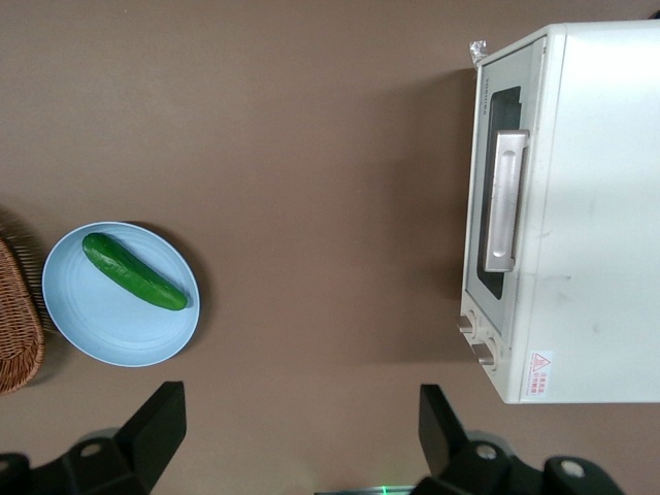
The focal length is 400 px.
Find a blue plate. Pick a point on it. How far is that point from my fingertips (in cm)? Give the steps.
Where the fingertips would meet: pixel (309, 384), depth ≈ 15.5 cm
Blue plate: pixel (116, 327), depth ≈ 60.1 cm
Ahead = object depth - fingertip depth = 60.1 - 15.5 = 44.6 cm
Right of the fingertips ≈ -32.3 cm
Down from the fingertips ≈ 6.8 cm
Distance = √(ahead² + right² + down²) = √(44.6² + (-32.3)² + 6.8²) = 55.5 cm
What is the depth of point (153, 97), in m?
0.518
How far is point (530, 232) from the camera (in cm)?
35.8
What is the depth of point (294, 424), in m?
0.662
